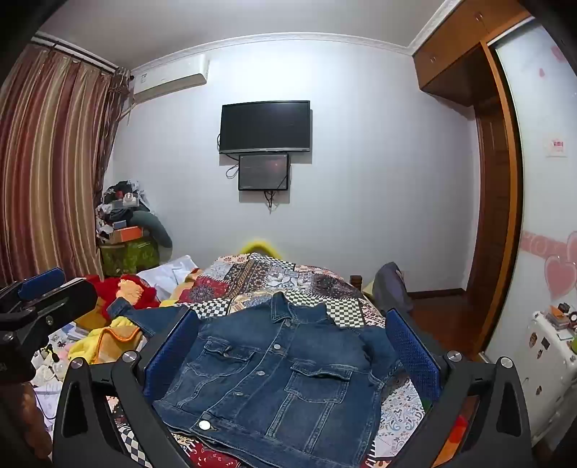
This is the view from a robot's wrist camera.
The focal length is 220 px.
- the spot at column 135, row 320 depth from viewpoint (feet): 1.8
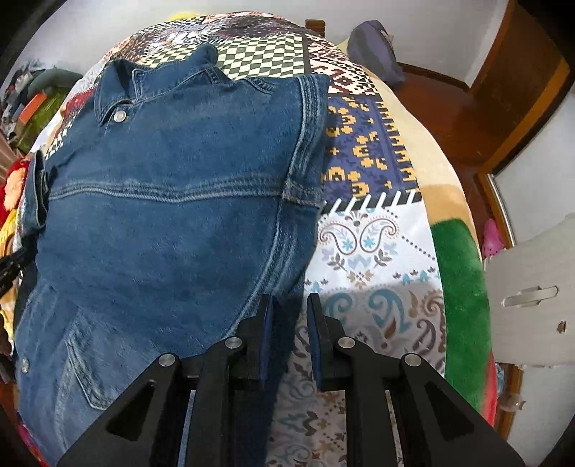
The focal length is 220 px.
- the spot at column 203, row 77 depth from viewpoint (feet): 0.6
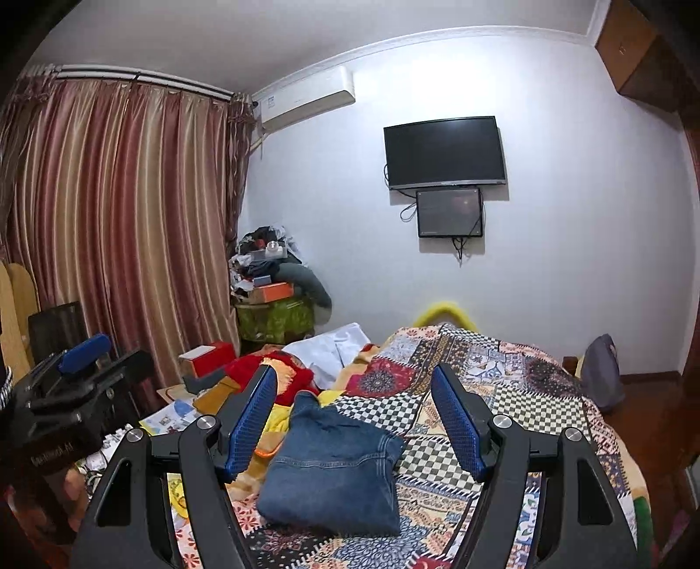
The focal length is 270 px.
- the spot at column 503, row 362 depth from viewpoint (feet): 2.6
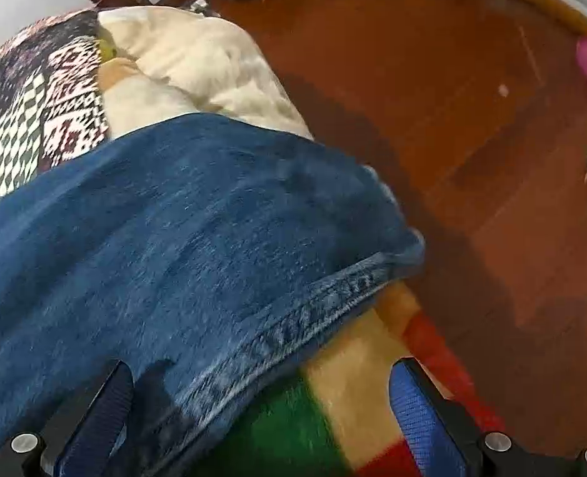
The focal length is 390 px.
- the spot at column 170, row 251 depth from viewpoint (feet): 0.4
